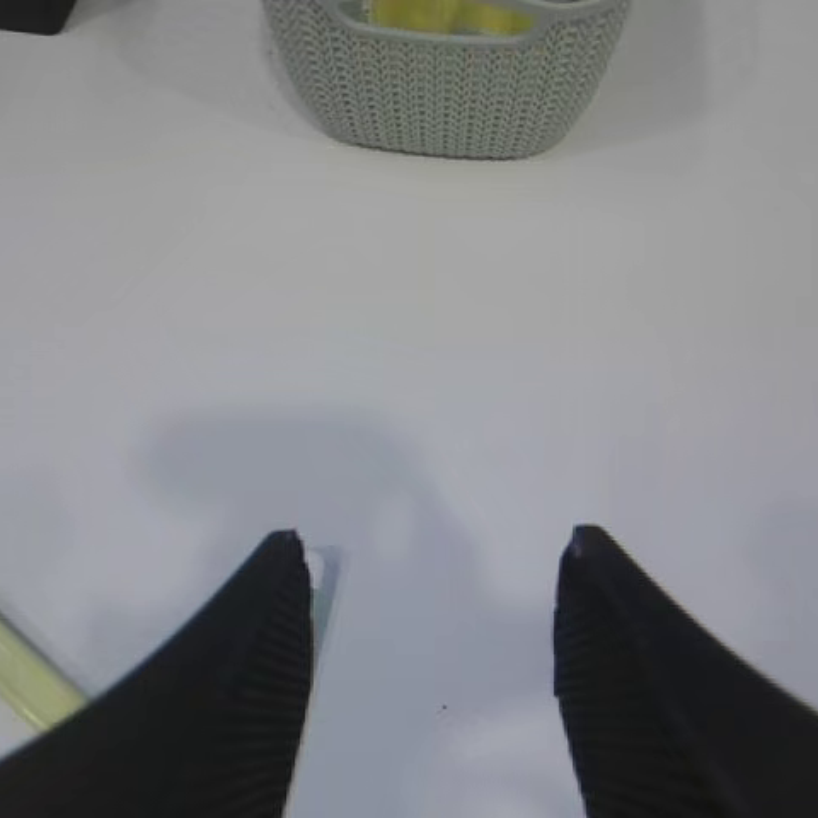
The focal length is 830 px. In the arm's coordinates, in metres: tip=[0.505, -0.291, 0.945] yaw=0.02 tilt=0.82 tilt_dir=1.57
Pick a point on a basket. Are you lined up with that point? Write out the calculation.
Basket: pixel (391, 89)
Spot straight below the gripper: (412, 652)
Error right in the picture ≈ -0.008 m
Error up in the picture ≈ 0.213 m
Picture right, in the arm's axes = (cos(yaw), sin(yaw)) = (cos(0.02), sin(0.02)) = (1.000, 0.020)
Picture up, in the arm's axes = (-sin(yaw), cos(yaw)) = (-0.020, 1.000)
Move = error right × picture right + error up × picture up = -0.008 × (1.000, 0.020) + 0.213 × (-0.020, 1.000) = (-0.012, 0.213) m
New position = tip + move = (0.505, -0.291) + (-0.012, 0.213) = (0.493, -0.078) m
Length of the move = √((-0.012)² + 0.213²) = 0.213 m
Lined up (within 0.02 m)? 0.213 ≥ 0.02, so no
